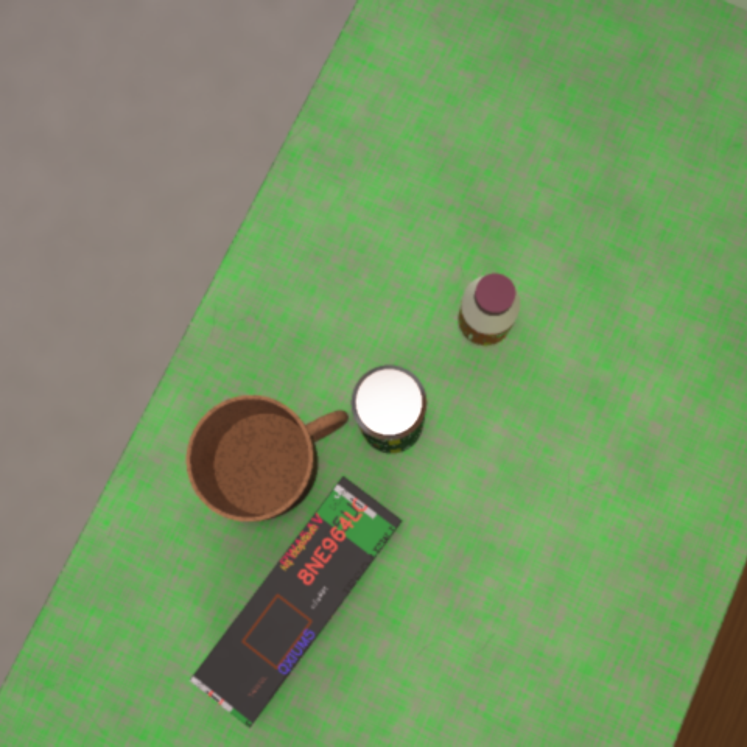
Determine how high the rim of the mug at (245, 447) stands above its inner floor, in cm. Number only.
7.2

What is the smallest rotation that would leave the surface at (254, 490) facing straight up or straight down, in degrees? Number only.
0

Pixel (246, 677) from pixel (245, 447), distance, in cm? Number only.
19.0

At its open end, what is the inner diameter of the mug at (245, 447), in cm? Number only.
8.9

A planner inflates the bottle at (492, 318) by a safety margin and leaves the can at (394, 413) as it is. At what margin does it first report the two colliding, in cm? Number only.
6.7

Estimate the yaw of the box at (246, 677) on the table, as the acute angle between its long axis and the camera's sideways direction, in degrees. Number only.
53

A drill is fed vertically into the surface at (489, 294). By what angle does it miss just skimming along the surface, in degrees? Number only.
90

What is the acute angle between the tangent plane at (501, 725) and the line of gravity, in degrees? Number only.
90

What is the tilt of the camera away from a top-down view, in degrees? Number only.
10

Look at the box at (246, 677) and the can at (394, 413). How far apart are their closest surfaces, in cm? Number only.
3.3

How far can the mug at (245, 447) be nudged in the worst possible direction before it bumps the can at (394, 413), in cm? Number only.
0.7

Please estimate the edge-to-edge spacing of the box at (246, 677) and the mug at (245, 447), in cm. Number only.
1.8

